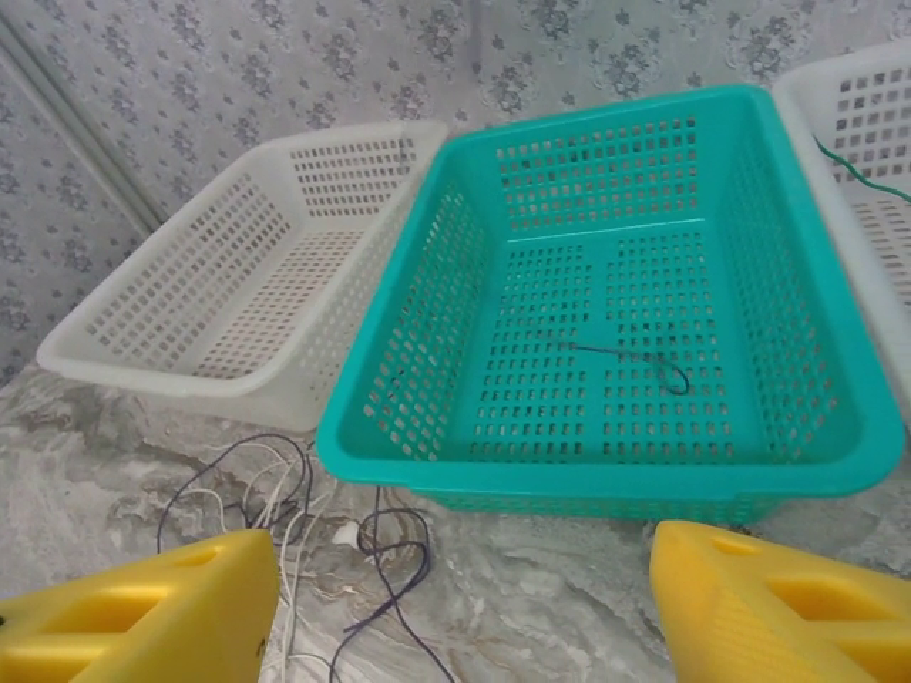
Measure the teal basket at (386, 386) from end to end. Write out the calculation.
Actual span ≈ 26.5 cm
Opposite edges: (339, 375), (847, 283)
Span in pixels = √((847 - 339)² + (375 - 283)²) = 516 px
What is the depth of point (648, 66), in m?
0.507
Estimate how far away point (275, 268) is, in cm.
62.8
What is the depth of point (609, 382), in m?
0.389
